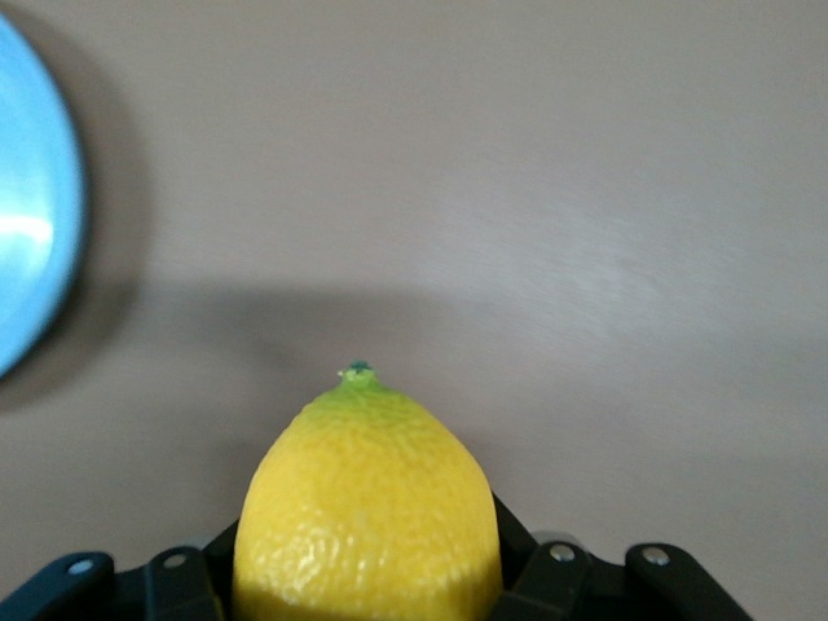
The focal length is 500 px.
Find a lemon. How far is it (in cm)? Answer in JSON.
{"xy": [369, 523], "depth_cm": 9.9}
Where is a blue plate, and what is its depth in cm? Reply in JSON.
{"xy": [42, 167], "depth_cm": 22.5}
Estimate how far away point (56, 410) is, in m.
0.239
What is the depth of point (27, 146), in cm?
22.5
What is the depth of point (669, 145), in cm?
22.6
